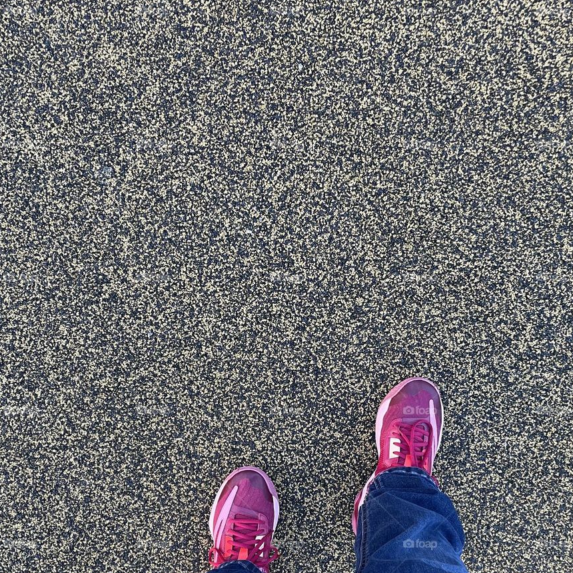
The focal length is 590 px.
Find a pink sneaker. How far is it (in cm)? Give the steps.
Pixel: (406, 430)
Edges: (355, 533), (430, 381)
Size in pixels = √((430 − 355)² + (533 − 381)²) = 169 px
Actual size ≈ 24.0 cm
Depth = focal length × actual size / size in pixels = 590 × 24.0 / 169 = 83.8 cm
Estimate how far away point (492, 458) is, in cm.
84.8
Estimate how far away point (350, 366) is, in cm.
84.8
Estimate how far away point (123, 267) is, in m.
0.847
